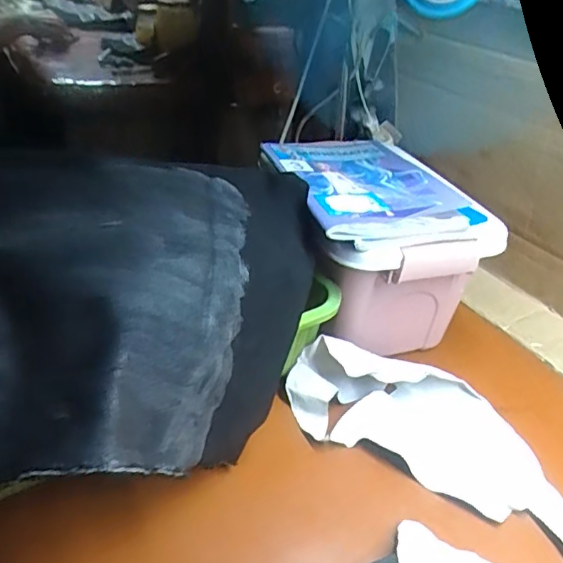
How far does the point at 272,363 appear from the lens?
1.463 ft

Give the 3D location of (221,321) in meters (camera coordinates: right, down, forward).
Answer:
(-0.044, 0.030, 0.400)

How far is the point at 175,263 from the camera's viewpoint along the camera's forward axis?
394mm

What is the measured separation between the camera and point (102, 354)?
1.088 feet

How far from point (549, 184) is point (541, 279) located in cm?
12.9

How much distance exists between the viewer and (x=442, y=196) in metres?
0.503

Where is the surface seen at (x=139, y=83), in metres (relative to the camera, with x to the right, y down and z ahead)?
(-0.291, -0.406, 1.096)

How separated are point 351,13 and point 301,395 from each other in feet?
1.376

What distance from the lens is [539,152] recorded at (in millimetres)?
591

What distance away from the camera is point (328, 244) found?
18.95 inches

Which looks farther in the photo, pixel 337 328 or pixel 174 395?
pixel 337 328

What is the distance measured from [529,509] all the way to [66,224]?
44.1 centimetres

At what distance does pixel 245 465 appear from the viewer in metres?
0.471

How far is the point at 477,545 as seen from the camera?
43.0cm

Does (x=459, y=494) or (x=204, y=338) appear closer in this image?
(x=204, y=338)

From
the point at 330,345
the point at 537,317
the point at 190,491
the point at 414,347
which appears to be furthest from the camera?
the point at 537,317

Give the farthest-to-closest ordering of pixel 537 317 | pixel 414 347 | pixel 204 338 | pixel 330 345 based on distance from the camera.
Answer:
pixel 537 317 → pixel 414 347 → pixel 330 345 → pixel 204 338

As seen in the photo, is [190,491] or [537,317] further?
[537,317]

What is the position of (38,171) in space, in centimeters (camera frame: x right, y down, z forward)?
(-21.1, -9.5, 46.4)

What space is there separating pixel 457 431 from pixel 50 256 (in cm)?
39.3

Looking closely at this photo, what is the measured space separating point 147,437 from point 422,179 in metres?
0.365

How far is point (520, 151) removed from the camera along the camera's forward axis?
0.609 meters

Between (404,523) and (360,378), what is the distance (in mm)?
146
